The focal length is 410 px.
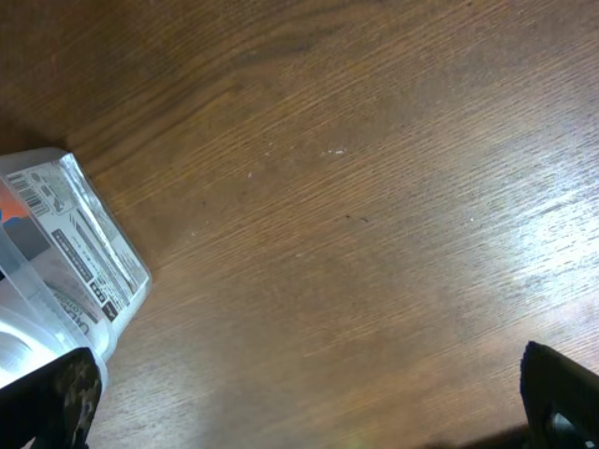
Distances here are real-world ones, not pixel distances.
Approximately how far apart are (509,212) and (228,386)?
23.3 cm

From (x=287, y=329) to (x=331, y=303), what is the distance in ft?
0.124

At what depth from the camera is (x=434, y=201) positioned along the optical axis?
0.822 feet

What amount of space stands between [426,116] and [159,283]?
20.5 centimetres

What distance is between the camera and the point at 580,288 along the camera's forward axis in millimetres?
266

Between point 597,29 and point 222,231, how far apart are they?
0.239m

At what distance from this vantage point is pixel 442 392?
0.300 meters

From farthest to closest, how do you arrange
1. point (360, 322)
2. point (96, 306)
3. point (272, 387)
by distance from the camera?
point (272, 387)
point (360, 322)
point (96, 306)

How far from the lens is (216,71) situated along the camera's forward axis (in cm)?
23.0

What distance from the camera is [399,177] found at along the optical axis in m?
0.246

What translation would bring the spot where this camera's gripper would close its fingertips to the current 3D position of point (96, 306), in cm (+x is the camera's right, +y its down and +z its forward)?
(-10.2, 0.7, 10.9)

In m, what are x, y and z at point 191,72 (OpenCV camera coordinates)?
(-0.062, -0.087, 0.231)

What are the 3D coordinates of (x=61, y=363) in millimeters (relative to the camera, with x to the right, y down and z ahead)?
(-48, 28, 80)

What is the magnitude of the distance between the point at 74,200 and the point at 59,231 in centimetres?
3.0

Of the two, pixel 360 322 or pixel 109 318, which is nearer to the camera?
pixel 109 318

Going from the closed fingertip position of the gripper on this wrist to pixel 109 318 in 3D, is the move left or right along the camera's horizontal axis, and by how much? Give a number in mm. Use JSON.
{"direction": "left", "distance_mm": 98}

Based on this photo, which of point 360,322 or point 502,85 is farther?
point 360,322

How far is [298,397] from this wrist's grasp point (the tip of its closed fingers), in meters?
0.235

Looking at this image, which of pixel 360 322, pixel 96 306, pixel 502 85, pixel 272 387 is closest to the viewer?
pixel 96 306

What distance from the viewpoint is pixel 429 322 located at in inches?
11.04

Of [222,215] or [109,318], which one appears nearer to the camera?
[109,318]

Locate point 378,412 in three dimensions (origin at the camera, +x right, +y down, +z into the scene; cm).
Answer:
(6.1, 14.4, 31.0)

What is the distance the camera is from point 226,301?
0.927 ft

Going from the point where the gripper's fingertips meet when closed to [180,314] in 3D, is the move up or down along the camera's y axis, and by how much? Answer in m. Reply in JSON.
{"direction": "down", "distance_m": 0.030}

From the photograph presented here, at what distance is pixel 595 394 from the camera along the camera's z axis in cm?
6.9

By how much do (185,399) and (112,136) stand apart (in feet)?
0.674

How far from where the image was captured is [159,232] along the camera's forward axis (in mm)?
267
